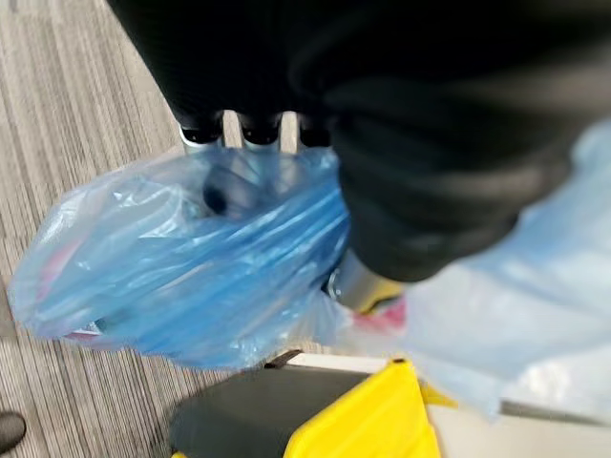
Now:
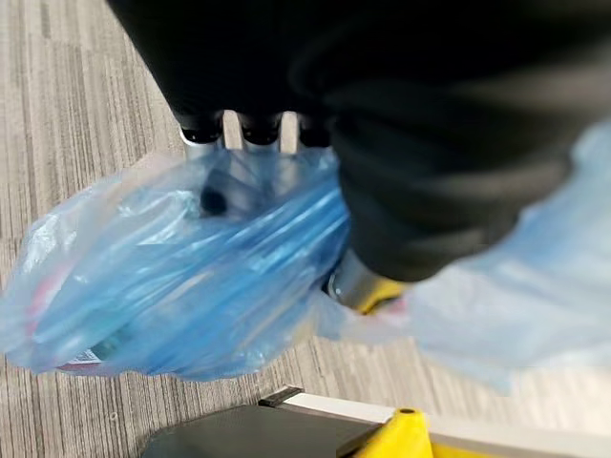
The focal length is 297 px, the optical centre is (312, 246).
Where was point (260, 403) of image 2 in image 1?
[266, 366]
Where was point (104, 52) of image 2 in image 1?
[77, 25]
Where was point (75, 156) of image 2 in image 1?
[64, 143]
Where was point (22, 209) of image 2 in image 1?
[21, 205]
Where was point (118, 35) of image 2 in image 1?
[89, 4]
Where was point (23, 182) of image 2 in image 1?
[16, 176]
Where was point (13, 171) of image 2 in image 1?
[5, 165]
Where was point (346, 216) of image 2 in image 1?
moved
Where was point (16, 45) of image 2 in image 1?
out of view
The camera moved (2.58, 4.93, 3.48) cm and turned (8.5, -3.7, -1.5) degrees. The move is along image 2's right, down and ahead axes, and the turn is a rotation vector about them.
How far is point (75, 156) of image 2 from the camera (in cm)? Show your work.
Same point in image 1: (64, 143)
Lens distortion: small
Without the rotation = (64, 143) rotated by (-8.5, 3.7, 1.5) degrees = (106, 188)
Shift in y = 188 - 156 = 32 px
Pixels from centre = 188 - 246 = -58 px
Depth = (focal length * move down - pixels from centre * move ahead) / shift = (297 * 4.93 - (-58) * 3.48) / 32 = (1464.21 - (-201.84)) / 32 = 1666.05 / 32 = 52.1 cm
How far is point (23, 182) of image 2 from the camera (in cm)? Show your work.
Same point in image 1: (16, 176)
Lens distortion: small
Without the rotation = (16, 176) rotated by (-8.5, 3.7, 1.5) degrees = (60, 217)
Shift in x = 60 - 23 = 37 px
Pixels from centre = 60 - 312 = -252 px
Depth = (focal length * move right - pixels from centre * move ahead) / shift = (297 * 2.58 - (-252) * 3.48) / 37 = (766.26 - (-876.96)) / 37 = 1643.22 / 37 = 44.4 cm
